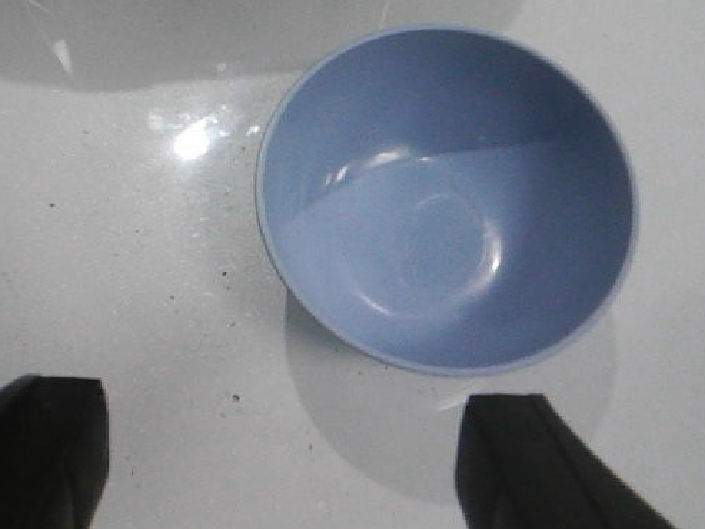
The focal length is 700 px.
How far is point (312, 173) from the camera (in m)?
0.288
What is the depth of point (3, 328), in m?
0.285
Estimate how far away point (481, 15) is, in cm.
33.7
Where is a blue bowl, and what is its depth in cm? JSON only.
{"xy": [445, 195], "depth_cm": 30.0}
